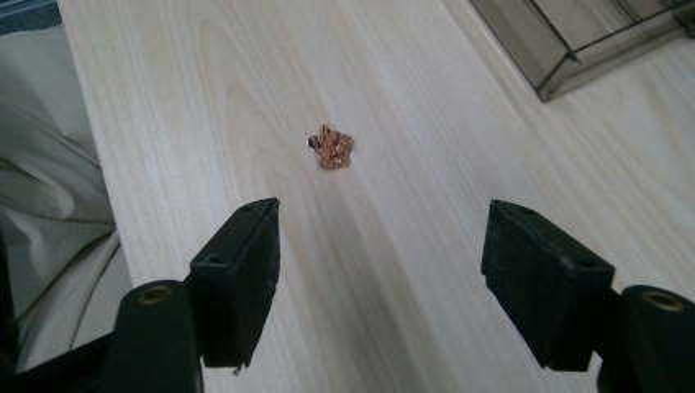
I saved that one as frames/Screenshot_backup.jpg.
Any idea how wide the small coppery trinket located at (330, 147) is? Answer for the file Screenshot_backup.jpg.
0.8 in.

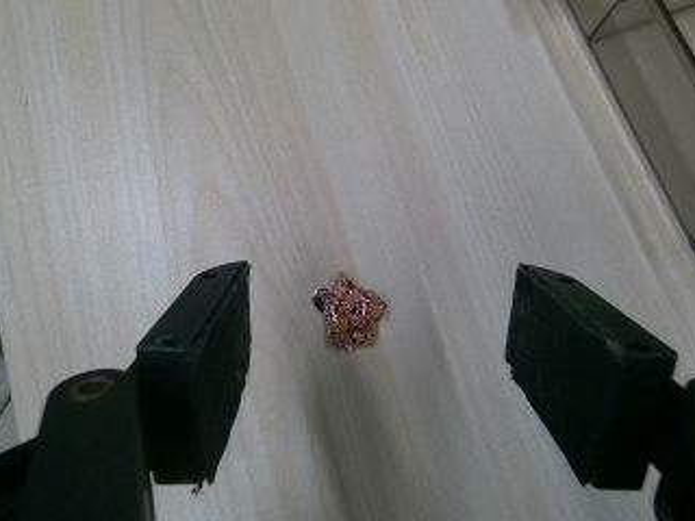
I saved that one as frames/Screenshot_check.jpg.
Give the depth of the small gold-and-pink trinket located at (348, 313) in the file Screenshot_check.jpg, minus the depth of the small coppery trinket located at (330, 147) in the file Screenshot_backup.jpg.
-1.0 in.

